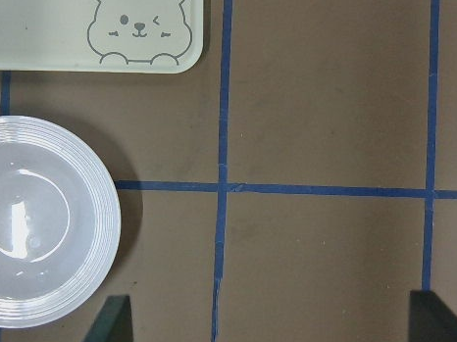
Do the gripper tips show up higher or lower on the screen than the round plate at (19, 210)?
lower
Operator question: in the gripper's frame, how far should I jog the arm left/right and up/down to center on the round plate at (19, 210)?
left 25.1 centimeters and down 5.3 centimeters
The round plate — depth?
50.2 centimeters
